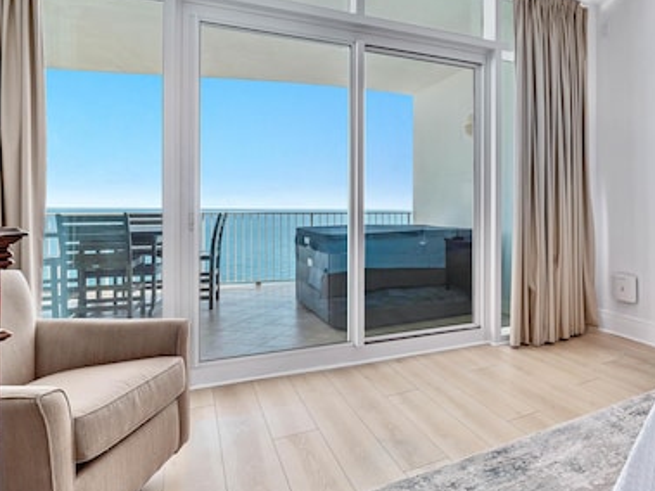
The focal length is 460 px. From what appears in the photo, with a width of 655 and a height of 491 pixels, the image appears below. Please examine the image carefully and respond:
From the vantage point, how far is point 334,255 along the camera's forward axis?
3.15 m

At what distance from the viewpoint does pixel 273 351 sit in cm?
302

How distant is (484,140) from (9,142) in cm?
281

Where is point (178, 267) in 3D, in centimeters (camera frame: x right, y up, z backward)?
(-79, -11, -280)

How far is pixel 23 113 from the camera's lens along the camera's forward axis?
8.25 ft

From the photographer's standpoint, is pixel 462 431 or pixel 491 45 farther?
pixel 491 45

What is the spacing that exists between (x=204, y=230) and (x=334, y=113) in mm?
1091

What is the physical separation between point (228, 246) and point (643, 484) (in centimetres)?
256

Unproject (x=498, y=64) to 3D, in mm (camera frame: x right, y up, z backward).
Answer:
(1299, 1374, -3191)

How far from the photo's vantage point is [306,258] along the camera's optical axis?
3.18 m

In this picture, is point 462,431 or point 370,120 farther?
point 370,120

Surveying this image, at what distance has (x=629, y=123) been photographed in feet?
10.1

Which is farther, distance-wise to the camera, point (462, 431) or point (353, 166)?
point (353, 166)

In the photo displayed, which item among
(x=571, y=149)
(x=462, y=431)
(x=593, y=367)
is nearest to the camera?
(x=462, y=431)

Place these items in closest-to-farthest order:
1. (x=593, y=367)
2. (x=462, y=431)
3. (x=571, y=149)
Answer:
(x=462, y=431)
(x=593, y=367)
(x=571, y=149)

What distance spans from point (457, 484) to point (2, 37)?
2849 mm

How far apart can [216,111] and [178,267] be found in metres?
0.94

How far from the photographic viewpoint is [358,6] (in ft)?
9.46

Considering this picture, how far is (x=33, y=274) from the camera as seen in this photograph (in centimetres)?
259

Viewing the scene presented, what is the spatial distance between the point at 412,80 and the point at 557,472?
8.36ft

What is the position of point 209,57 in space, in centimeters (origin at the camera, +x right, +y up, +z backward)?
(-67, 113, -283)

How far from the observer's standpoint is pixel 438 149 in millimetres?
3279

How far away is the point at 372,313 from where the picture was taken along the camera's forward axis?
3201mm
